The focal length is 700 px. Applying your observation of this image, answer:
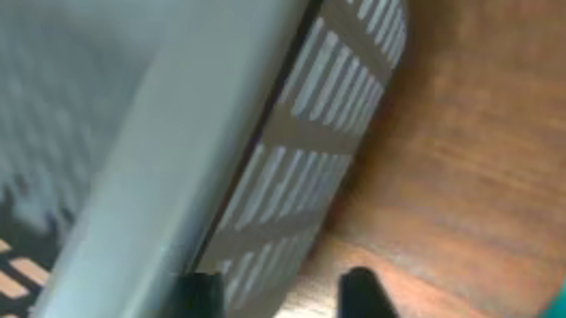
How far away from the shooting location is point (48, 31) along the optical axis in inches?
16.16

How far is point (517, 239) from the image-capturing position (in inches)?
13.94

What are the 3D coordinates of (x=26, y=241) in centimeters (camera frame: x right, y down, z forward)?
(-14.4, 4.6, 40.2)

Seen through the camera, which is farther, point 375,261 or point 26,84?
point 26,84

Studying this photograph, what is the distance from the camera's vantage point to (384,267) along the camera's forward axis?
1.232 ft

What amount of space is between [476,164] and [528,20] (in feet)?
0.263

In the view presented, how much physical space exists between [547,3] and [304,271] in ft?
0.631

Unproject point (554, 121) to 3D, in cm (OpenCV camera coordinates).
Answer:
(13.7, -1.9, 35.1)

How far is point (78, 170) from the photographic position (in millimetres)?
401

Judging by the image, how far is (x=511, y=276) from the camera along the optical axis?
354mm

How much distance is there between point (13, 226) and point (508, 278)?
0.888ft

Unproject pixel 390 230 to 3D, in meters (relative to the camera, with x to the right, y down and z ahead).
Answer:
(0.057, 0.037, 0.375)

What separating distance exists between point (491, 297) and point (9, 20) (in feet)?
1.035

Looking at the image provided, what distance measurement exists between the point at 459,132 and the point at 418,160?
26 millimetres

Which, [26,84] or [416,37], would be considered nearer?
[416,37]

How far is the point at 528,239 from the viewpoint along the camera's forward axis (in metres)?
0.352

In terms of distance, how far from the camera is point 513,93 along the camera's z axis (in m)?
0.358

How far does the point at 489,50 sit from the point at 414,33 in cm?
4.1

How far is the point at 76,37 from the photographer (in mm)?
406

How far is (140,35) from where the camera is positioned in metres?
0.397
